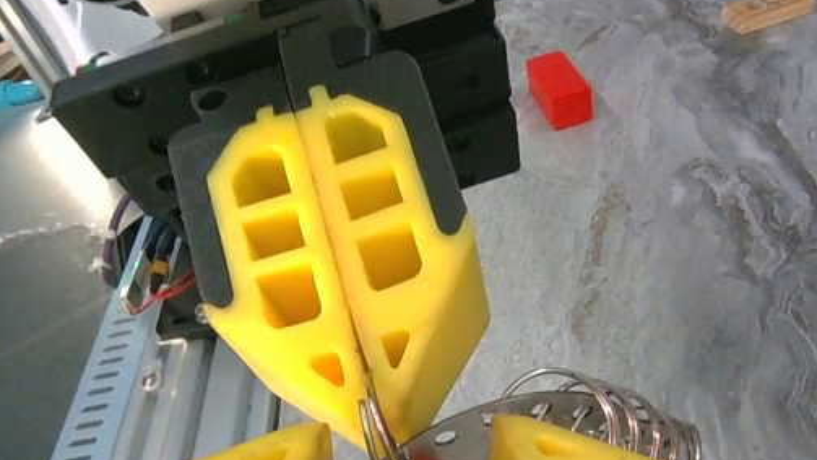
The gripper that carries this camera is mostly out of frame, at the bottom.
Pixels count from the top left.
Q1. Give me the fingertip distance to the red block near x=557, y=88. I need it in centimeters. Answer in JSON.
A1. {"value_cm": 40.1}

